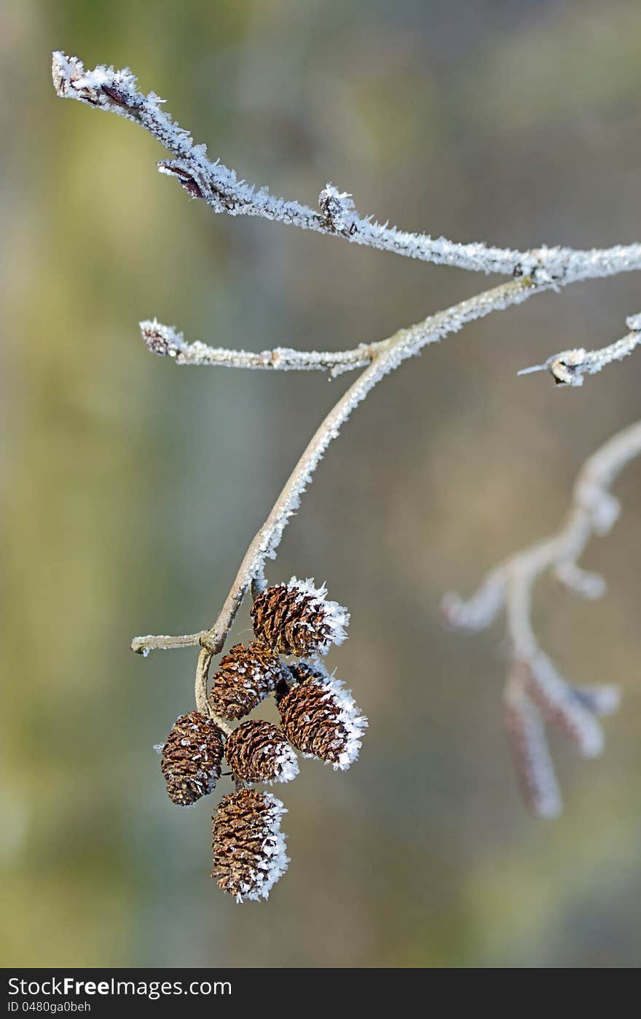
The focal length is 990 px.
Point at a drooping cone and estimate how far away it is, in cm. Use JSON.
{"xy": [249, 844], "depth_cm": 14.0}
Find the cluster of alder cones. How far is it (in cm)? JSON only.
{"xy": [260, 739], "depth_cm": 14.0}
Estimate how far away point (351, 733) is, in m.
0.138
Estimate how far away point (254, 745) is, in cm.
13.9
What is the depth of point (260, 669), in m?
0.145
